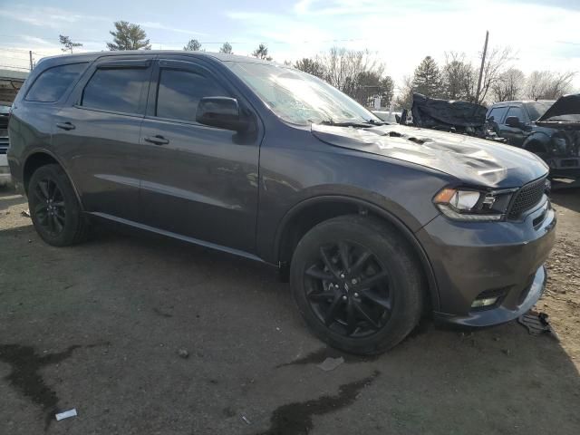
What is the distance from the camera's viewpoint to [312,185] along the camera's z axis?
277 cm

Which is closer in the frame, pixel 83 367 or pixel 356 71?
pixel 83 367

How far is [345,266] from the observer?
2730 millimetres

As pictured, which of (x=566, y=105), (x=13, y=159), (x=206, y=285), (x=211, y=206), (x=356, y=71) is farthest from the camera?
(x=356, y=71)

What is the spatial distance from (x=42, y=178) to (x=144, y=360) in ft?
8.91

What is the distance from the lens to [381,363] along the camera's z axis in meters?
2.77

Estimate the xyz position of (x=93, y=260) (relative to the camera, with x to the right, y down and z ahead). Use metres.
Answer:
(-1.89, 0.41, 4.33)

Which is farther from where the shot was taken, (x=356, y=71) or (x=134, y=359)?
(x=356, y=71)

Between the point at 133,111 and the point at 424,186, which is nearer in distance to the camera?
the point at 424,186

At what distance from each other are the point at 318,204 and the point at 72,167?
2594 mm

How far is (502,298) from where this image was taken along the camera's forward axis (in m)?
2.56

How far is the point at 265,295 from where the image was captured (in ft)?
12.1

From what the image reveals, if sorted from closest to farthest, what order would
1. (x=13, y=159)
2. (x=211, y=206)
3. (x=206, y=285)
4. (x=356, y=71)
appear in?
(x=211, y=206)
(x=206, y=285)
(x=13, y=159)
(x=356, y=71)

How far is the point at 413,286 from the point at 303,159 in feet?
3.33

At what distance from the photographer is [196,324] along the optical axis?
317 cm

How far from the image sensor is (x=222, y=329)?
312 cm

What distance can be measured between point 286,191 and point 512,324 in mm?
1921

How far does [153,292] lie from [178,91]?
162 cm

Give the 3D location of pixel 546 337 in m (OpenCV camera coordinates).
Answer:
(1.78, 0.83, 3.12)

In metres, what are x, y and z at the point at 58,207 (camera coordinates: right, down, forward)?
(-2.32, -0.10, 4.52)

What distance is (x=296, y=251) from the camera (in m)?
2.92

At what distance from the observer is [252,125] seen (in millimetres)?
3059

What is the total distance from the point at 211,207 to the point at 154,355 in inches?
42.5
